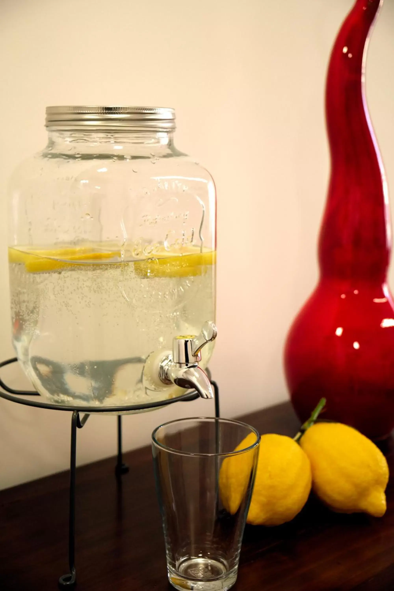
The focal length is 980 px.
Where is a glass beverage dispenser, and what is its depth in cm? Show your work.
Location: (113, 260)
Edge pixels: (108, 109), (117, 404)
Size in the image = √((117 − 108)² + (404 − 109)²) = 295 px
Real size ≈ 24.4 cm
Depth = focal length × real size / size in the image = 980 × 24.4 / 295 = 81.1 cm
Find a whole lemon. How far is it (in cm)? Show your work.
Location: (269, 481)
Edge pixels: (224, 504), (308, 460)
Size in the image = √((308 − 224)² + (504 − 460)²) = 95 px
Real size ≈ 8.3 cm
Depth = focal length × real size / size in the image = 980 × 8.3 / 95 = 85.6 cm
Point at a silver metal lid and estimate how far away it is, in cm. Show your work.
Location: (110, 117)
Edge pixels: (46, 117), (174, 118)
Size in the image = √((174 − 46)² + (118 − 117)²) = 128 px
Real size ≈ 10.4 cm
Depth = focal length × real size / size in the image = 980 × 10.4 / 128 = 79.6 cm
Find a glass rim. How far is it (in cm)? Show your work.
Location: (200, 453)
Edge pixels: (152, 437), (260, 438)
Size in the image = √((260 − 152)² + (438 − 437)²) = 108 px
Real size ≈ 8.7 cm
Depth = focal length × real size / size in the image = 980 × 8.7 / 108 = 78.9 cm
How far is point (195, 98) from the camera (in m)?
1.068
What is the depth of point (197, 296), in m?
0.852
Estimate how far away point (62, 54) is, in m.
0.940
